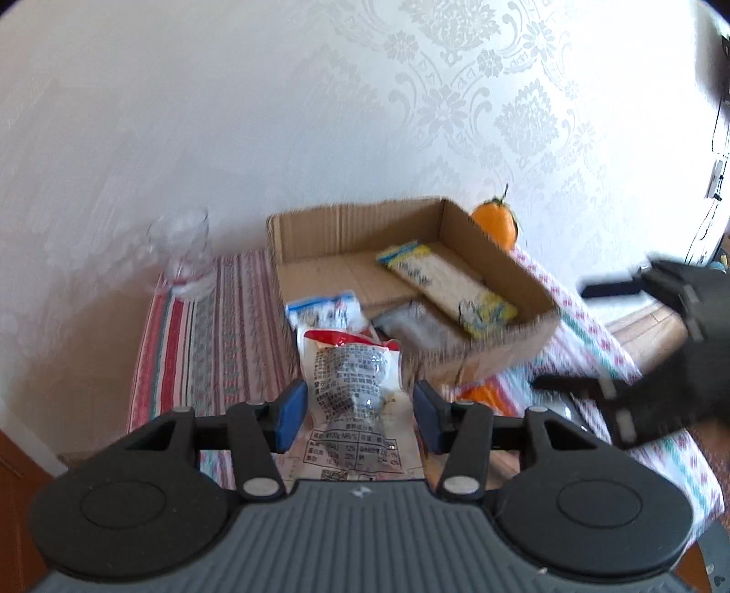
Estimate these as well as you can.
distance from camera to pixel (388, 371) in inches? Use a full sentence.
From where the picture was taken, pixel (388, 371) is about 6.2 in away.
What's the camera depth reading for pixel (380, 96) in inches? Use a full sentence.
Looking through the camera, pixel (380, 96) is about 15.2 in away.
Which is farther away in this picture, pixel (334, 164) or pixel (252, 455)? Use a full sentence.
Comparing pixel (252, 455) and pixel (334, 164), the more distant object is pixel (334, 164).
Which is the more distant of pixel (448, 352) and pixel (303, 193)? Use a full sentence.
Depth comparison of pixel (448, 352) and pixel (303, 193): the farther is pixel (303, 193).
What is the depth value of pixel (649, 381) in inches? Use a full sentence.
The depth of pixel (649, 381) is 4.1 in.
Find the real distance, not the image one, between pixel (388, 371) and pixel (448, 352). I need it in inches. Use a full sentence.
The estimated distance from pixel (448, 352) to pixel (388, 371) is 4.1 in.
